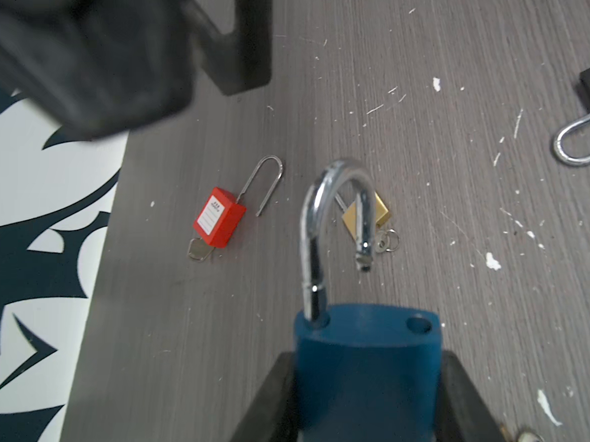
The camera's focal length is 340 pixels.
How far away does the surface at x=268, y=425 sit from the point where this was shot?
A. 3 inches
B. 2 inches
A
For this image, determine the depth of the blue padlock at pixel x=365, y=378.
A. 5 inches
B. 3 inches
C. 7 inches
B
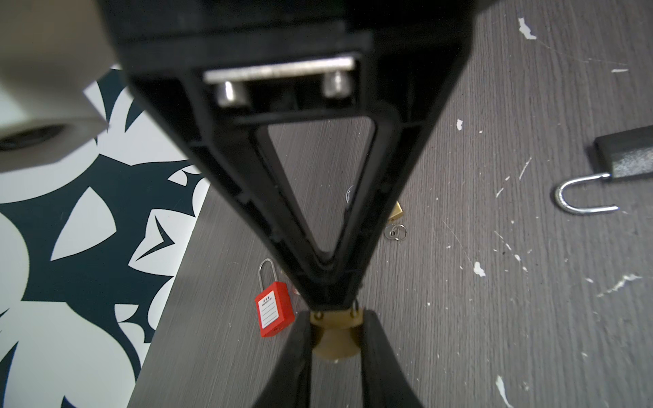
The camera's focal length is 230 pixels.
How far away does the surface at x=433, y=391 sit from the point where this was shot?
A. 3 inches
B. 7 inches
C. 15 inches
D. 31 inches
B
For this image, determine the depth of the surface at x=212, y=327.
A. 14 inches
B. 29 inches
A
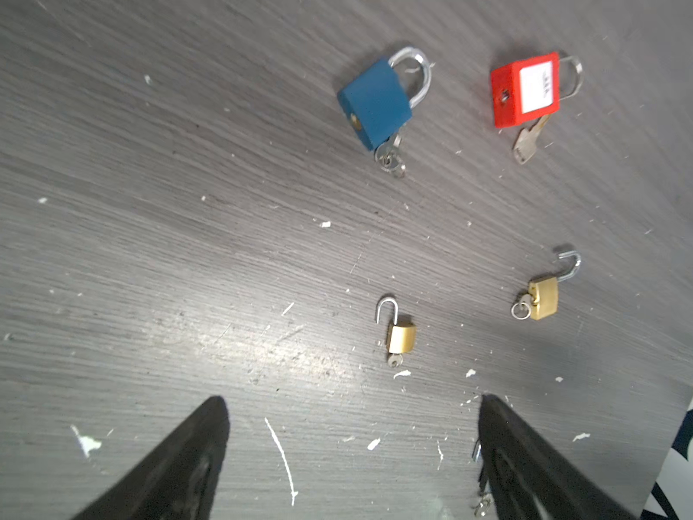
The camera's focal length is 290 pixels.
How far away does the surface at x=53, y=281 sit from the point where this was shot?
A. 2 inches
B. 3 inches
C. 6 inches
C
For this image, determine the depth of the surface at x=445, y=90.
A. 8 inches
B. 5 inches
A
